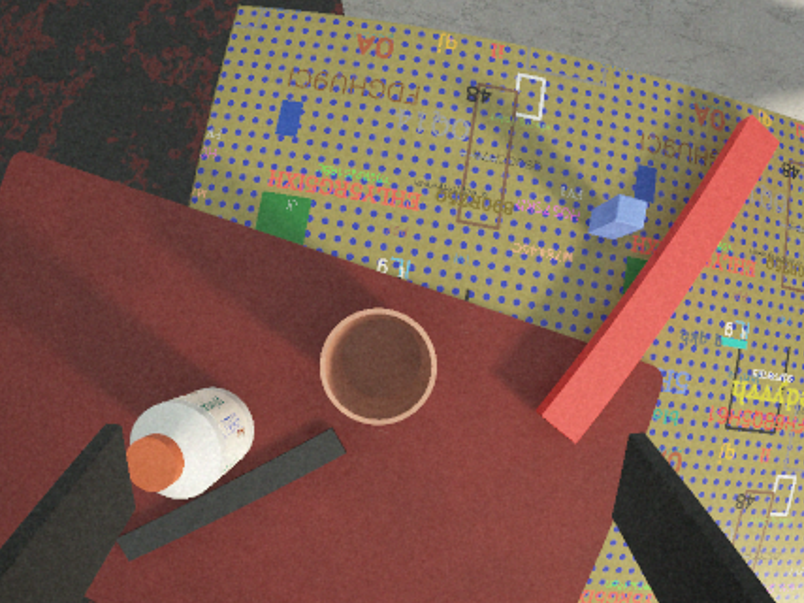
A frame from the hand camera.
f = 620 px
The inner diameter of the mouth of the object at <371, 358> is 0.060 m.
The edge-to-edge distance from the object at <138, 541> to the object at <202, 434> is 0.010 m.
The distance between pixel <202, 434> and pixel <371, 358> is 0.132 m.
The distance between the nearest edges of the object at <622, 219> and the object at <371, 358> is 0.138 m.
